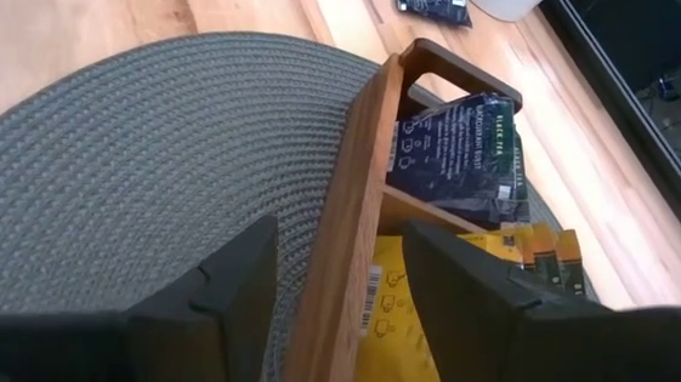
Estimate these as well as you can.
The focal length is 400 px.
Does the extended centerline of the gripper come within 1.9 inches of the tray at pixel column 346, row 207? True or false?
true
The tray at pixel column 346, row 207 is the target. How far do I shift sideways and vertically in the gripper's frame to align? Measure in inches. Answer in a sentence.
In the end effector's frame, pointing the fingers straight at the tray at pixel column 346, row 207 calls for a shift of 0.2 inches right and 0.9 inches down.
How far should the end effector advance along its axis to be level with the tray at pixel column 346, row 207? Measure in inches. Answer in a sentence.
The tray at pixel column 346, row 207 lies ahead of the gripper tips, along the gripper axis, by 2.4 inches.
